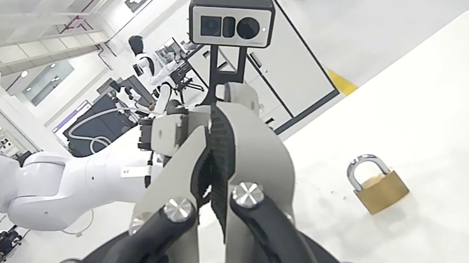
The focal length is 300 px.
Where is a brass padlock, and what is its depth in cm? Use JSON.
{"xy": [385, 188], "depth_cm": 30.3}
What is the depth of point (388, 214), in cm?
30.1
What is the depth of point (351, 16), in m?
3.455
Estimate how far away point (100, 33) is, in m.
6.280
